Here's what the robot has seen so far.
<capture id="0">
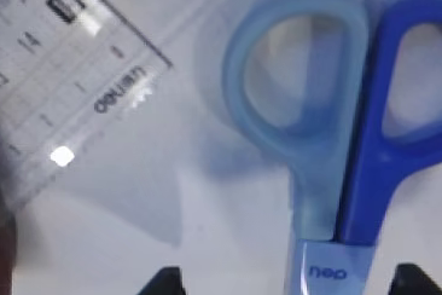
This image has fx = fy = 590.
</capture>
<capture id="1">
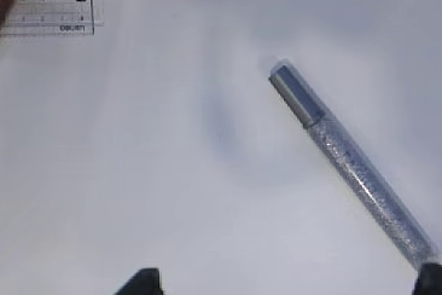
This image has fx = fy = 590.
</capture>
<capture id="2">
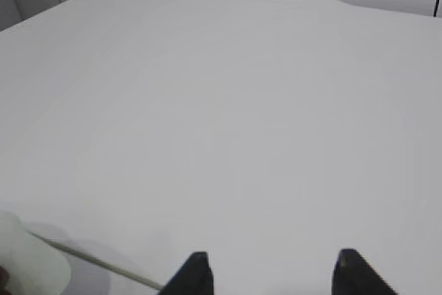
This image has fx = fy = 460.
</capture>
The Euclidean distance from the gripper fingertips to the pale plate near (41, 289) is 226 millimeters.
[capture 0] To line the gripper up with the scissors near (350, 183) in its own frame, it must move 18 millimeters up.
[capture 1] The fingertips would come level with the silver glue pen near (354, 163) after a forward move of 172 millimeters.
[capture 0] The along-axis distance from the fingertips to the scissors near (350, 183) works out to 10 millimeters.
